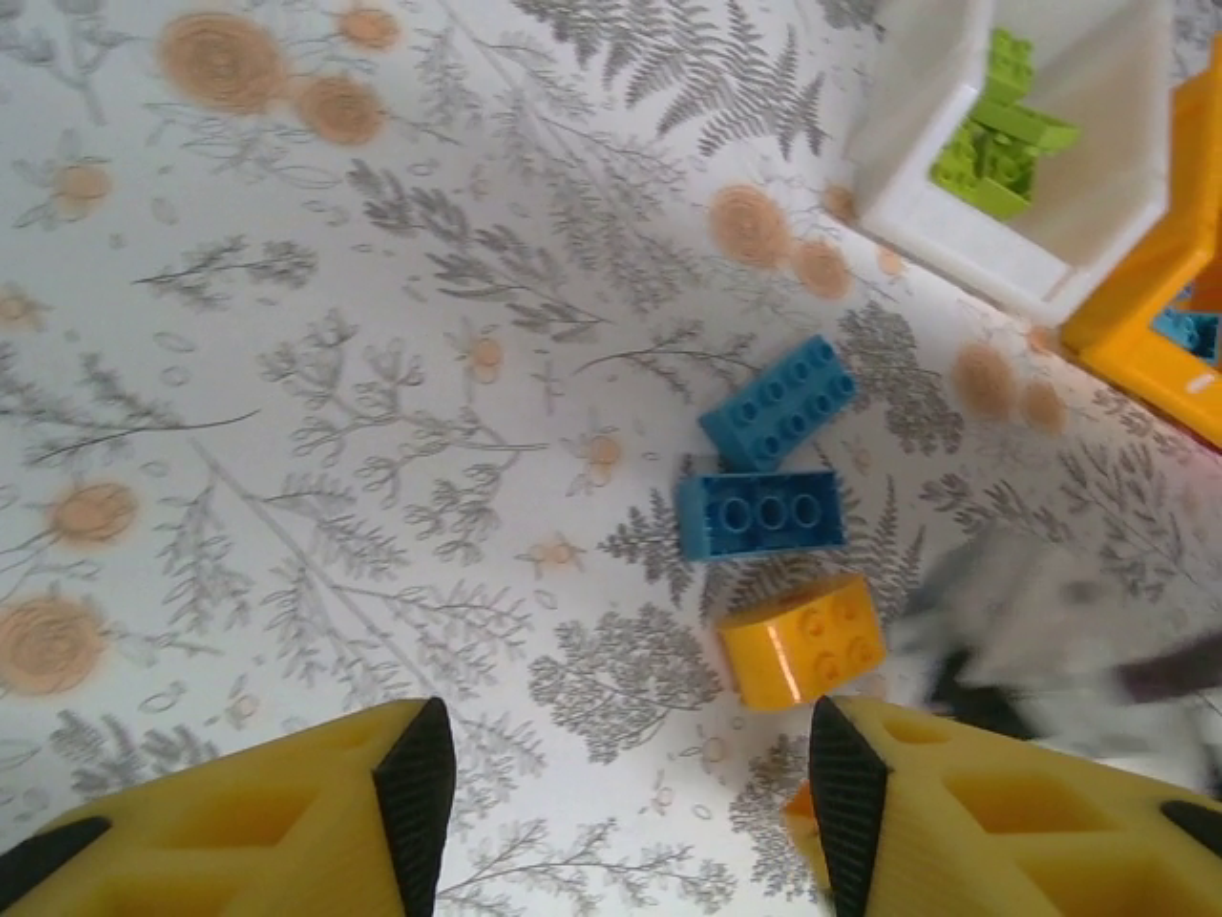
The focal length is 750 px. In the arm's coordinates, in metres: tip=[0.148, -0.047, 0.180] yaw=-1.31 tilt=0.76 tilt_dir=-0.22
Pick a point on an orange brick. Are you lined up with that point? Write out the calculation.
Orange brick: at (802, 640)
Spot straight below the gripper: (422, 662)
Error right in the image ~ 0.125 m
Error up in the image ~ 0.005 m
Image right, in the arm's axes = (cos(yaw), sin(yaw)) = (cos(-1.31), sin(-1.31)) = (0.258, -0.966)
Image up, in the arm's axes = (-sin(yaw), cos(yaw)) = (0.966, 0.258)
Move = error right * image right + error up * image up = 0.125 * (0.258, -0.966) + 0.005 * (0.966, 0.258) = (0.037, -0.119) m
Goal = tip + move = (0.148, -0.047) + (0.037, -0.119) = (0.185, -0.166) m
Distance to move = sqrt(0.037**2 + (-0.119)**2) = 0.125 m
Lined up (within 0.02 m)? 0.125 >= 0.02, so no
